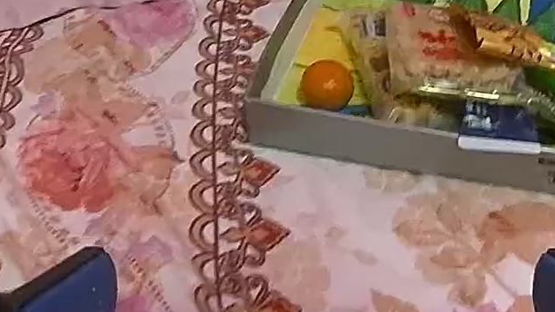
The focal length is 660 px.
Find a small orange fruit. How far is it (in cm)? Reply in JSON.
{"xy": [326, 81], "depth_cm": 41.1}
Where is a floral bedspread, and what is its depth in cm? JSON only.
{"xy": [108, 180], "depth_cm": 35.2}
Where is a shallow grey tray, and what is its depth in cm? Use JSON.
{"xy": [522, 173], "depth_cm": 35.9}
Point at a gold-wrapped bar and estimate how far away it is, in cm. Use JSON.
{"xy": [498, 33], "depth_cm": 37.0}
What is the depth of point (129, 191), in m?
0.346
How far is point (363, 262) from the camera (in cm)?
32.3
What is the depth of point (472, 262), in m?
0.324
